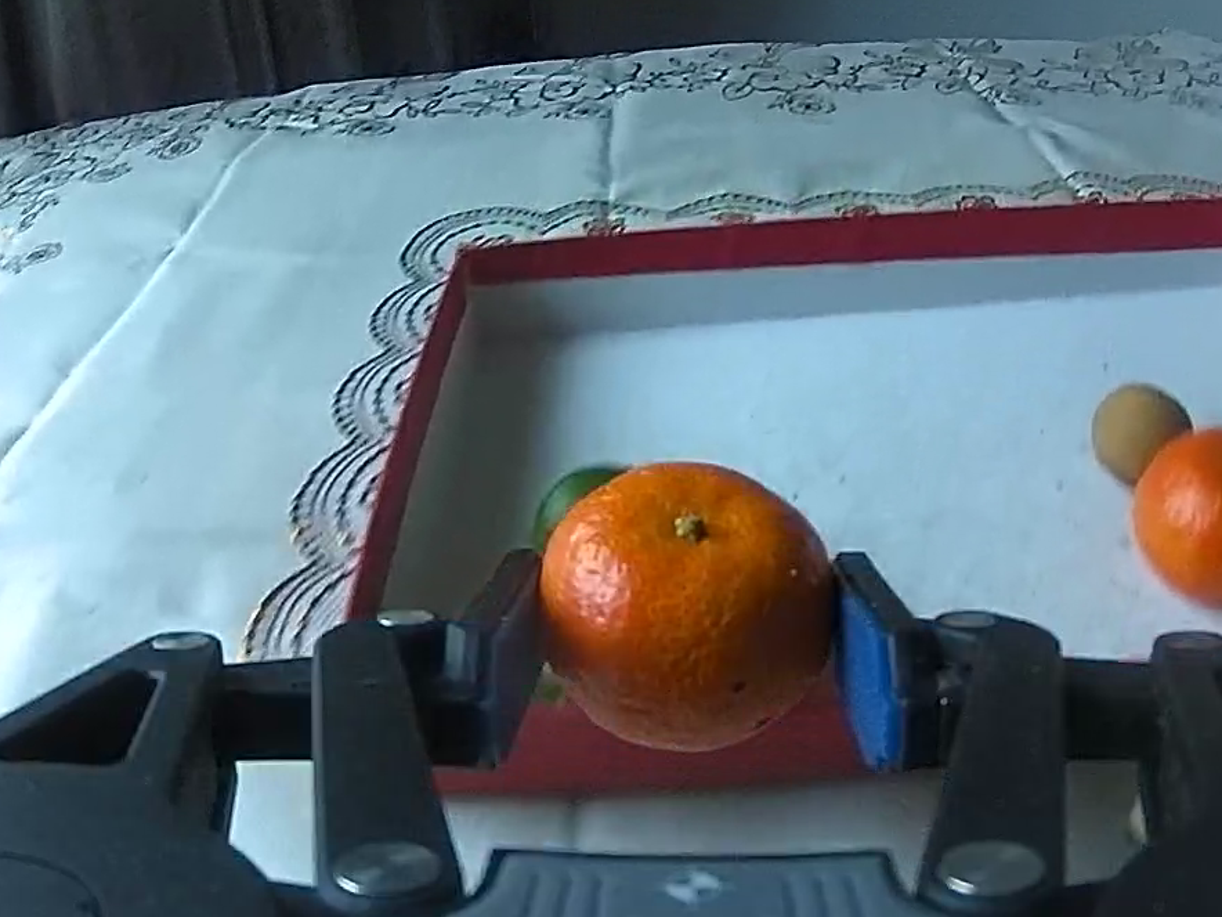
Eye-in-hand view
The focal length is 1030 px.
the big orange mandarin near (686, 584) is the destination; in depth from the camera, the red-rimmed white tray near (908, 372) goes closer
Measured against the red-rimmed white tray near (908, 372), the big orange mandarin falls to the left in the image.
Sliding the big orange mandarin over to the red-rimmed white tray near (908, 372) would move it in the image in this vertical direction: up.
